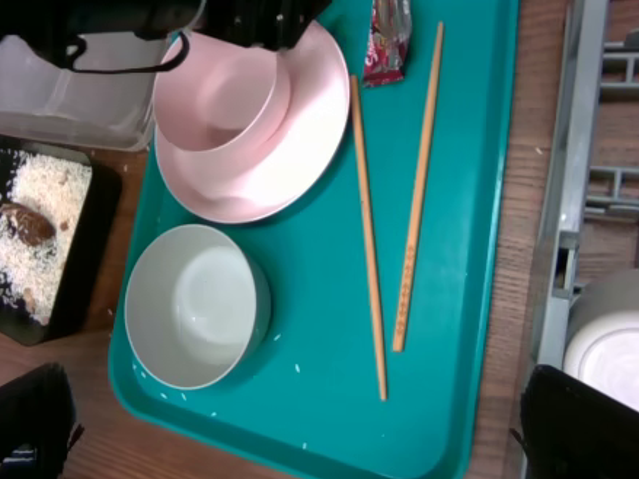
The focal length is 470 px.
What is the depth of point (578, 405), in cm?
7.7
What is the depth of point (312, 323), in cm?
35.5
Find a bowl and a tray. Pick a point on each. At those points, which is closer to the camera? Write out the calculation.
Bowl: at (198, 296), depth ≈ 39.8 cm
Tray: at (294, 414), depth ≈ 34.9 cm
Depths: 34.9 < 39.8
Answer: tray
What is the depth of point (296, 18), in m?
0.300
